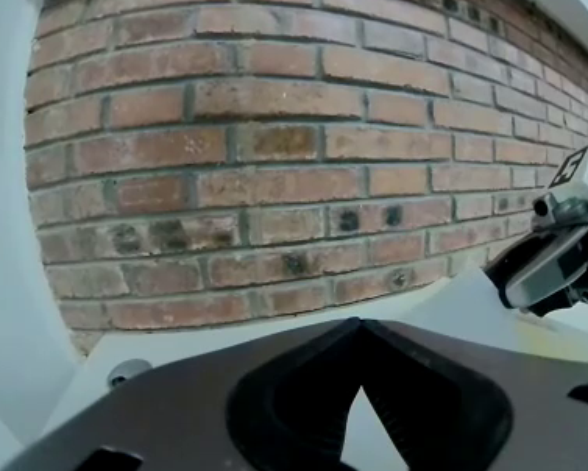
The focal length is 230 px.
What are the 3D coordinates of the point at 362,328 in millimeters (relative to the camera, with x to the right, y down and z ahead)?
(29, 42, 100)

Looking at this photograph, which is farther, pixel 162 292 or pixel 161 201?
pixel 162 292

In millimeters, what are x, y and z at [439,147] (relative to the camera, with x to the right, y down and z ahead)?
(240, -148, 328)

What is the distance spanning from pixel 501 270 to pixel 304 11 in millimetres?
420

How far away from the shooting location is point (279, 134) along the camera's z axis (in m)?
0.301

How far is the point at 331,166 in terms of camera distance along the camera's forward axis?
0.320m

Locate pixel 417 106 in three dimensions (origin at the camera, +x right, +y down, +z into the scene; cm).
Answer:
(19.0, -20.7, 30.7)

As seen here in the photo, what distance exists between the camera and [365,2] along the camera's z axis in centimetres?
25.1

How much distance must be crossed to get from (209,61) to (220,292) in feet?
1.042

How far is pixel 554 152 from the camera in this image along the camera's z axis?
36.0 centimetres

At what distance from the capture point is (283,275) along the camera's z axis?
356 millimetres

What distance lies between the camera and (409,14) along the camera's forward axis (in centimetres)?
25.8

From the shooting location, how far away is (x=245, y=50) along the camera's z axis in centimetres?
26.5

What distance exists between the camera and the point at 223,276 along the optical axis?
346mm

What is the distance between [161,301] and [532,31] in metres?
0.983

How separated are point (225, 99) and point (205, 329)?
33.3 cm

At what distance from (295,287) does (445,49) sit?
1.591ft

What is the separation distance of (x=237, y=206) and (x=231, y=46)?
0.217m

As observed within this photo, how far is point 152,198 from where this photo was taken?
30.6 centimetres

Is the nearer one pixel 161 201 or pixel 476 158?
pixel 161 201

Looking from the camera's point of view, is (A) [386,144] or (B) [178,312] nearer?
(A) [386,144]
